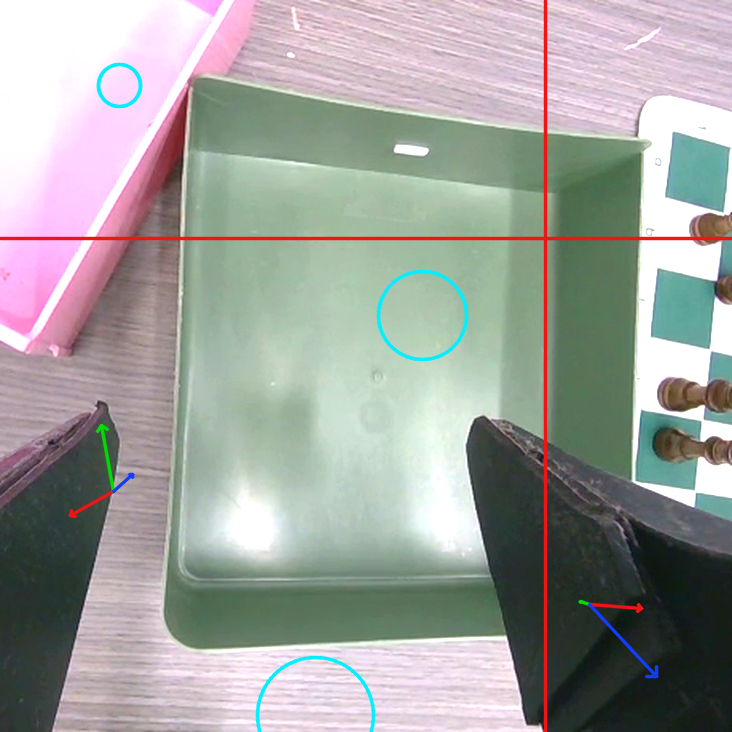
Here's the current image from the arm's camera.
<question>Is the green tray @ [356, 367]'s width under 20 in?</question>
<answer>yes</answer>
